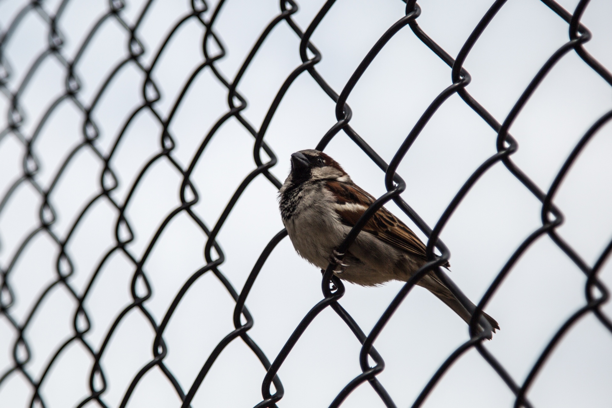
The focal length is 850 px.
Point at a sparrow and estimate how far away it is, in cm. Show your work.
Position in the image: (333, 219)
Edge pixels: (286, 180), (493, 331)
Span in pixels = sqrt((493 - 286)**2 + (331 - 180)**2) = 256 px
True span ~ 12.3 cm
Depth = focal length * true span / span in pixels = 850 * 12.3 / 256 = 40.8 cm
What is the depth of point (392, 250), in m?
0.408
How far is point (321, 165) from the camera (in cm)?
43.1
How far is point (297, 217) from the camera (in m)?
0.401
